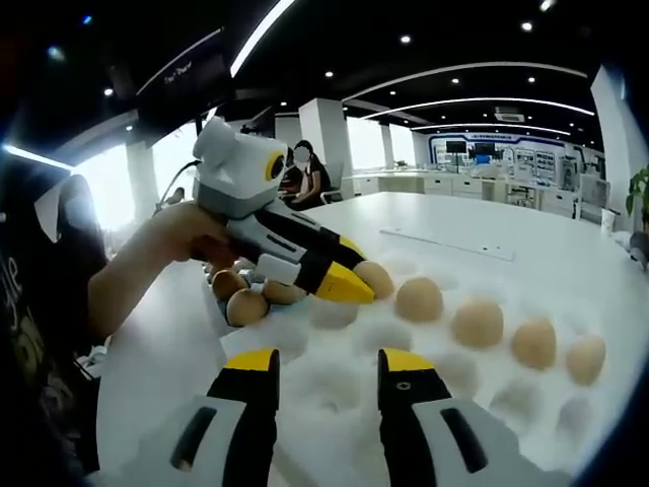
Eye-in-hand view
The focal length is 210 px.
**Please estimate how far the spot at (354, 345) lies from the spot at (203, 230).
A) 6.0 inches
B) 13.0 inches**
A

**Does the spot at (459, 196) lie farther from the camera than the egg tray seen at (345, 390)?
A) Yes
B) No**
A

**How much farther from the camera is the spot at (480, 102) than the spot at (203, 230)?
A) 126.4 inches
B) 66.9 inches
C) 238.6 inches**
A

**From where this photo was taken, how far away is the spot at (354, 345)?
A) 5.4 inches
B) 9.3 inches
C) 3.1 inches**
A

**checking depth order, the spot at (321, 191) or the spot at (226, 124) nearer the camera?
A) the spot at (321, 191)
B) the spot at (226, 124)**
B

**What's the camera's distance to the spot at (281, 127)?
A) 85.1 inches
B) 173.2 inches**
B

